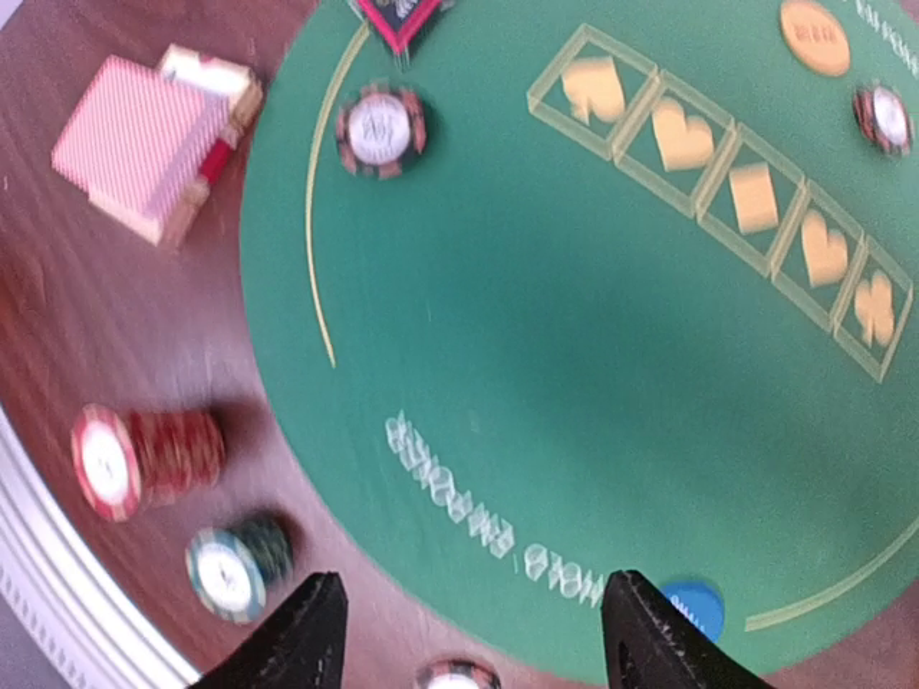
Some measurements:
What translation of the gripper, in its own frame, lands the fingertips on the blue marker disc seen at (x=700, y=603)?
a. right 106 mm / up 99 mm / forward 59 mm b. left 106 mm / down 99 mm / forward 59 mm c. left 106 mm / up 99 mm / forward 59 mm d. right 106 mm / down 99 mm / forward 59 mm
d

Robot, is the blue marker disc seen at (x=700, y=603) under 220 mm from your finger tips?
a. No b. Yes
b

